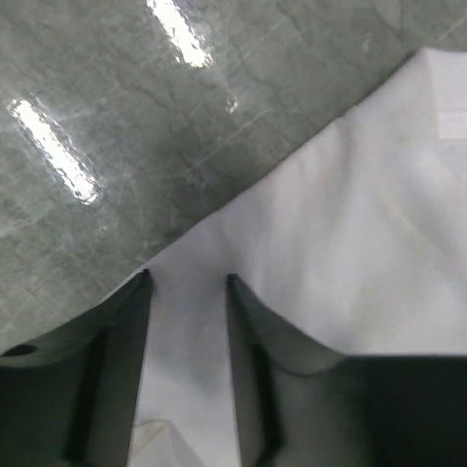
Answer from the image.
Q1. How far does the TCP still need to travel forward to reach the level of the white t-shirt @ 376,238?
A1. Measured along the approach axis, the fingertips are short of the white t-shirt @ 376,238 by 16 mm.

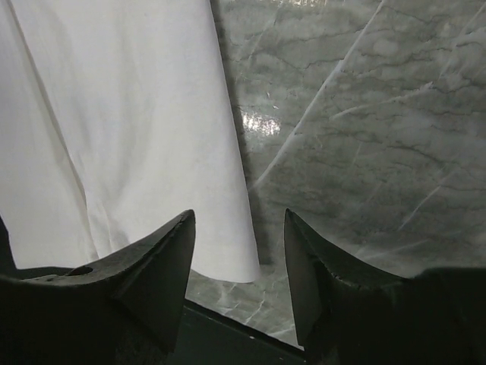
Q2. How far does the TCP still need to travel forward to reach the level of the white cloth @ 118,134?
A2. Measured along the approach axis, the fingertips are short of the white cloth @ 118,134 by 71 mm.

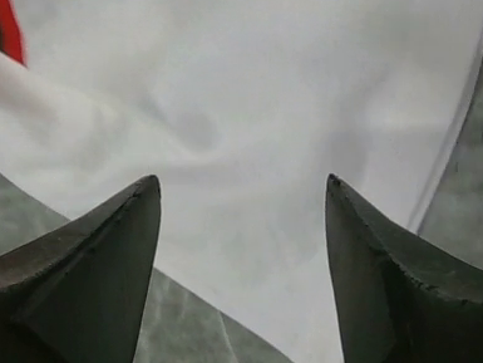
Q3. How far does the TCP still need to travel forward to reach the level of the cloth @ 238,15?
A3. Measured along the approach axis, the fingertips are short of the cloth @ 238,15 by 106 mm.

